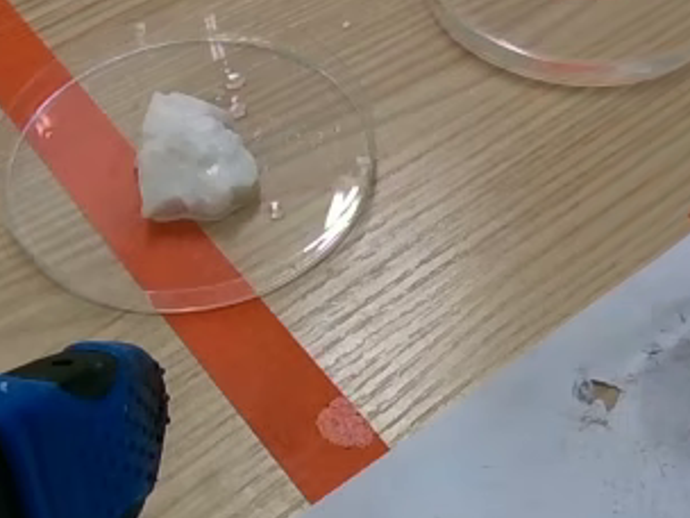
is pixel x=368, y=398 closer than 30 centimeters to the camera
Yes
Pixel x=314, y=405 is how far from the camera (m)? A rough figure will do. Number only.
0.19
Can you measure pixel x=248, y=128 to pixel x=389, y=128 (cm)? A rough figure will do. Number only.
4
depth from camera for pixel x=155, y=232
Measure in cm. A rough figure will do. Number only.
22
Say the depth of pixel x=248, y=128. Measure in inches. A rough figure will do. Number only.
9
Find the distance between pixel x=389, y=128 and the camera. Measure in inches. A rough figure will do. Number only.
9
